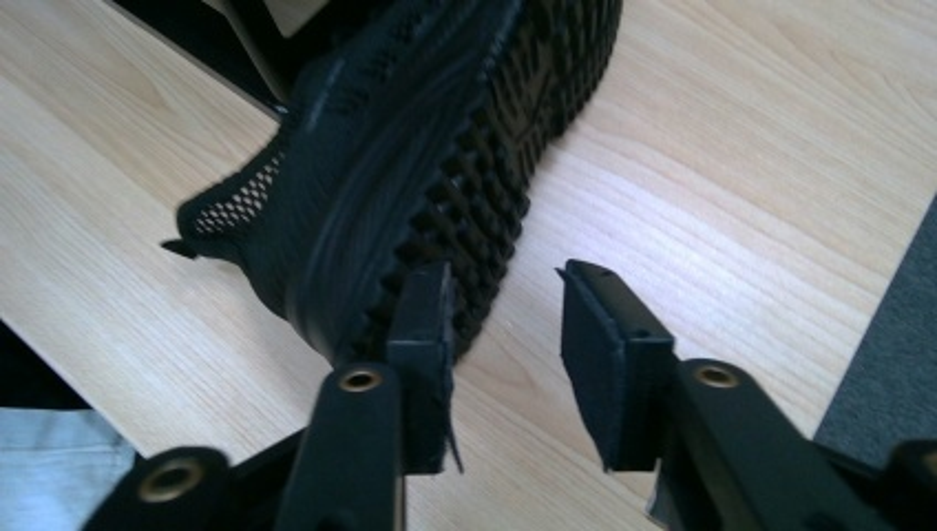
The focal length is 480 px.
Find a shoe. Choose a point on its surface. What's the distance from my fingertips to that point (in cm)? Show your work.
Where the fingertips would meet: at (505, 293), depth ~ 11.2 cm
Shoe: at (378, 191), depth ~ 14.0 cm
Ahead = object depth - fingertip depth = 14.0 - 11.2 = 2.8 cm
Right of the fingertips ~ -3.5 cm
Down from the fingertips ~ -2.8 cm
Distance = sqrt(ahead**2 + right**2 + down**2) = sqrt(2.8**2 + (-3.5)**2 + (-2.8)**2) = 5.3 cm
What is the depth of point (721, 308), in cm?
21.0
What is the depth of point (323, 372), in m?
0.203
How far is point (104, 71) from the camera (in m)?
0.257
